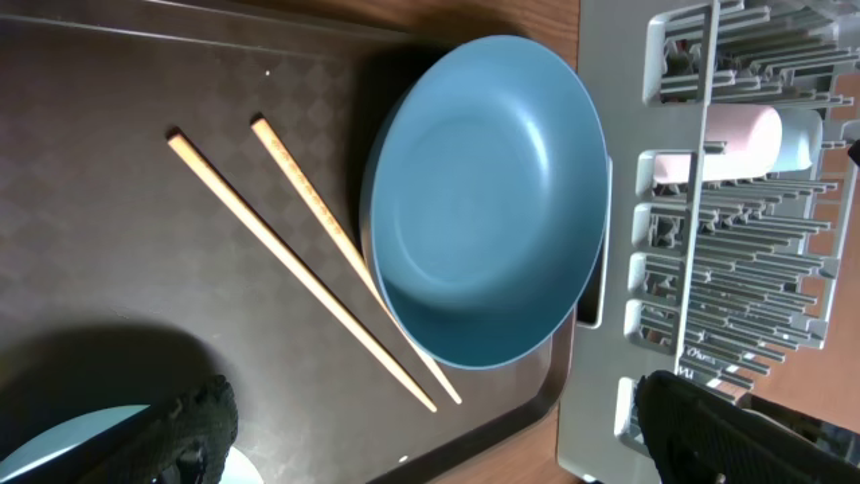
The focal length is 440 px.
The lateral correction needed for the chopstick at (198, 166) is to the left.
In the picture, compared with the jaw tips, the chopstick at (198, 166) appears higher.
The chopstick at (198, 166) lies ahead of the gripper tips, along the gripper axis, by 5.0 inches.
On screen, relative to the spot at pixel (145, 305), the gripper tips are lower.
